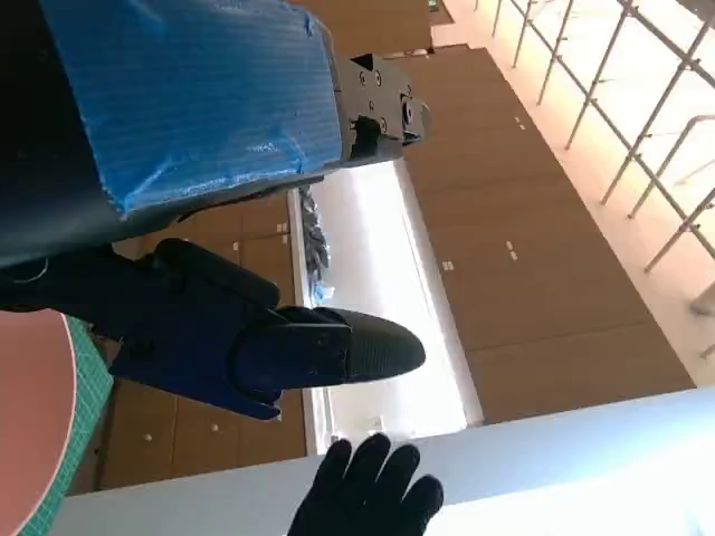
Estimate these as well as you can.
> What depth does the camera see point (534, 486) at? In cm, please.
83.5 centimeters
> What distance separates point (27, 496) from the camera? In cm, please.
29.0 centimeters
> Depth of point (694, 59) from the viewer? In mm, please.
2429 millimeters
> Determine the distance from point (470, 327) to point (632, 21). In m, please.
2.489 meters
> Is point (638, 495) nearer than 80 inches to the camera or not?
Yes
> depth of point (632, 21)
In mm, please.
2796 millimeters
